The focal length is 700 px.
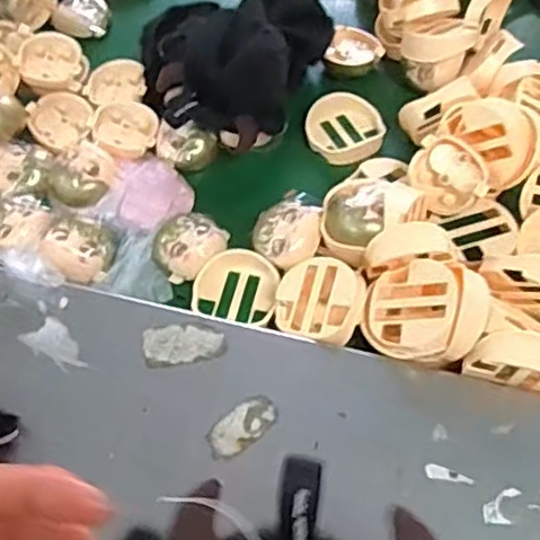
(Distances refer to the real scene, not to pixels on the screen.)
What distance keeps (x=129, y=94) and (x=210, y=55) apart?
0.094 m

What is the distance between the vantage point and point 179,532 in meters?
0.218

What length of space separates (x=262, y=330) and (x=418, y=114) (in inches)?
7.54

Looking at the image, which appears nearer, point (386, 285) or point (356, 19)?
point (386, 285)

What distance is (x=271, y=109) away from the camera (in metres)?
0.501

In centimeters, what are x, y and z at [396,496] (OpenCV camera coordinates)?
(6.4, 11.5, 36.5)

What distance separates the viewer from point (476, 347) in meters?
0.392

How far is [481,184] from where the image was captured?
44.6 centimetres

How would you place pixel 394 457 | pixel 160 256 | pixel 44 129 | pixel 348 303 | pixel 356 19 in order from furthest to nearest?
pixel 356 19, pixel 44 129, pixel 160 256, pixel 348 303, pixel 394 457

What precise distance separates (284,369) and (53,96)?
0.288 meters

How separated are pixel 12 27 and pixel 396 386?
407 mm

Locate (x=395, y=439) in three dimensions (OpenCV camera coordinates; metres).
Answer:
(0.067, 0.091, 0.383)

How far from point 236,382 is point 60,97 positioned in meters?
0.278

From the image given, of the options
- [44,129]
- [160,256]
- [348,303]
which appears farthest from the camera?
[44,129]

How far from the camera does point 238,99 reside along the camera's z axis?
486 mm

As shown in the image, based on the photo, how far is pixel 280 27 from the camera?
1.672 ft

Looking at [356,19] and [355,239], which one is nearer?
[355,239]

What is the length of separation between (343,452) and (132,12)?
44.7 cm

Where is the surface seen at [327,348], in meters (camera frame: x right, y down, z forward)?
(0.034, 0.046, 0.416)

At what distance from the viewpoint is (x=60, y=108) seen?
0.531 metres

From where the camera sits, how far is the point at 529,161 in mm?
448

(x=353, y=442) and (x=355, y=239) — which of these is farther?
(x=355, y=239)

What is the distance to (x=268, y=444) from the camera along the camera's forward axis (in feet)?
1.248
